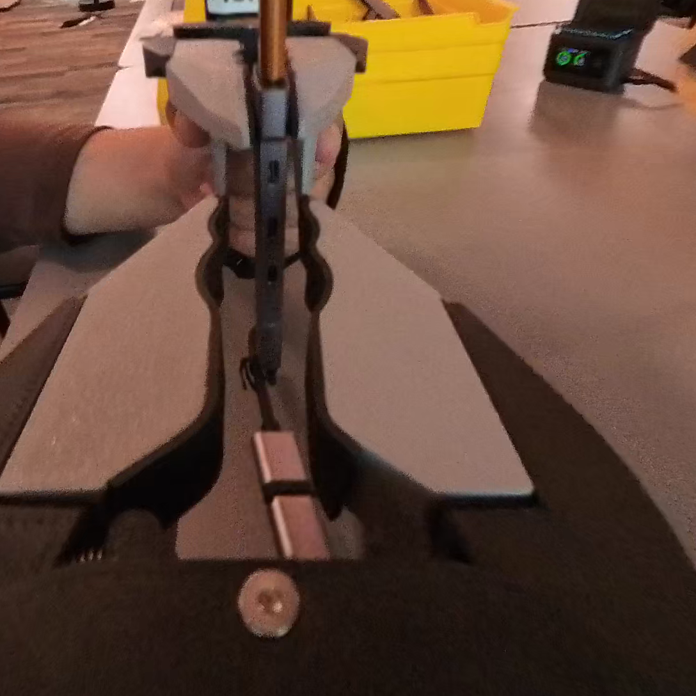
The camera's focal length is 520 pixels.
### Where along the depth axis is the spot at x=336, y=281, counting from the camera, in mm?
About 100 mm.

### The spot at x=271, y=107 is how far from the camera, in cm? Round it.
12 cm from the camera.

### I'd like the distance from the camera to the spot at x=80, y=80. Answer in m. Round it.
2.77 m from the camera.

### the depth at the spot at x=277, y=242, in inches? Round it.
That's 6 in.

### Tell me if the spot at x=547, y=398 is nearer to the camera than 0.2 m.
Yes.

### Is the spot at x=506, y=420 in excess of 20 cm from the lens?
No.

